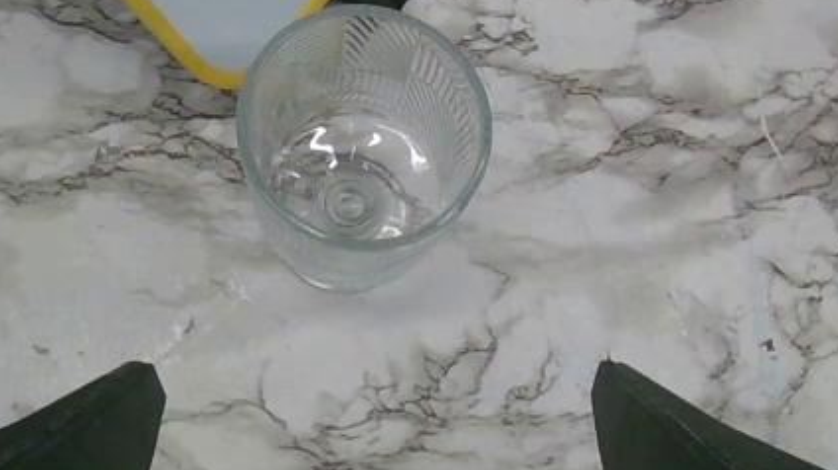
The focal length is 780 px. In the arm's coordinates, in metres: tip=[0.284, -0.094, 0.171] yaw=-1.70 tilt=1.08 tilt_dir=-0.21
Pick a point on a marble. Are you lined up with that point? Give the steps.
Marble: pixel (746, 16)
Going straight down, the gripper lands at: (336, 412)
Error right in the picture ≈ 0.185 m
Error up in the picture ≈ 0.181 m
Picture right, in the arm's axes = (cos(yaw), sin(yaw)) = (cos(-1.70), sin(-1.70)) = (-0.129, -0.992)
Picture up, in the arm's axes = (-sin(yaw), cos(yaw)) = (0.992, -0.129)
Move = error right * picture right + error up * picture up = 0.185 * (-0.129, -0.992) + 0.181 * (0.992, -0.129) = (0.156, -0.207) m
Target = tip + move = (0.284, -0.094) + (0.156, -0.207) = (0.440, -0.301) m
Distance to move = sqrt(0.156^2 + (-0.207)^2) = 0.259 m
Lined up (within 0.02 m)? 0.259 >= 0.02, so no
